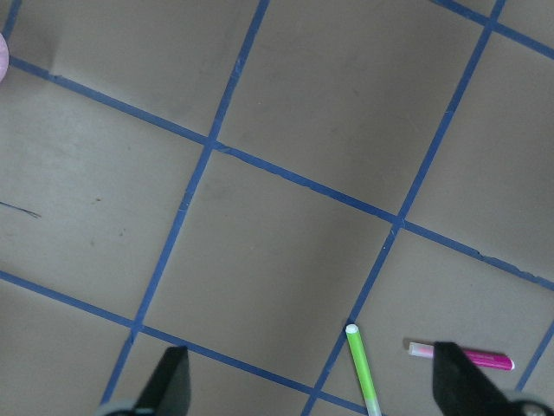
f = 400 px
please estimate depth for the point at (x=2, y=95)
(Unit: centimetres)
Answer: Depth: 44.2 centimetres.
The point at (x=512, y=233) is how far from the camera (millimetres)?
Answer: The depth is 481 millimetres.
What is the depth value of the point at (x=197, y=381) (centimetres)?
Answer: The camera is 50.2 centimetres from the point at (x=197, y=381).
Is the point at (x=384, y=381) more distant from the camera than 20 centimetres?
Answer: Yes
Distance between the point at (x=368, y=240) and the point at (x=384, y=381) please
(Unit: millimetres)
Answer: I'd say 185 millimetres.
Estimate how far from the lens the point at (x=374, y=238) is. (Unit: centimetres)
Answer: It's roughly 47.8 centimetres from the lens.
